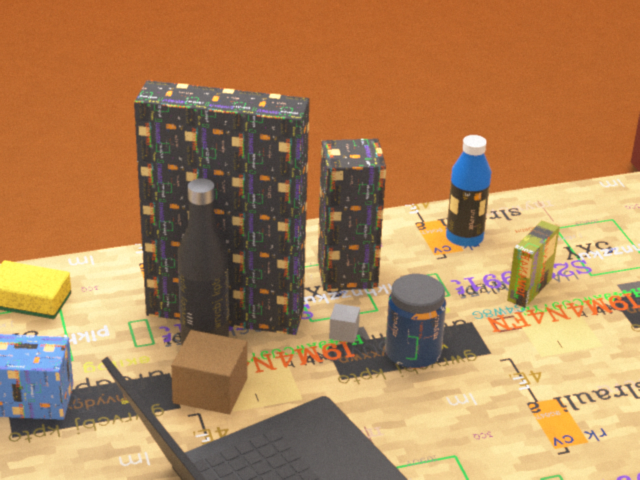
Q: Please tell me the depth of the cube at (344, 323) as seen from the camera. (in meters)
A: In this image, the depth of the cube at (344, 323) is roughly 1.73 m.
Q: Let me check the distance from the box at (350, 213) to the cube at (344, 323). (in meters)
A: The real-world distance between the box at (350, 213) and the cube at (344, 323) is approximately 0.14 m.
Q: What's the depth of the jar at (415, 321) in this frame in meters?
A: The distance from the camera to the jar at (415, 321) is 1.65 m.
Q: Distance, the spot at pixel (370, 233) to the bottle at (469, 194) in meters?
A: Going straight from the spot at pixel (370, 233) to the bottle at (469, 194) covers 0.17 m.
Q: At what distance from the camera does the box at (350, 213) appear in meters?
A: The camera sees the box at (350, 213) at a depth of 1.76 m.
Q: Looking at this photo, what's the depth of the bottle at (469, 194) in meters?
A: From the lens, the bottle at (469, 194) is about 1.87 m away.
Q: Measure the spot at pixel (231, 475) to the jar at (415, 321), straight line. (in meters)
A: Straight-line distance, the spot at pixel (231, 475) to the jar at (415, 321): 0.29 m.
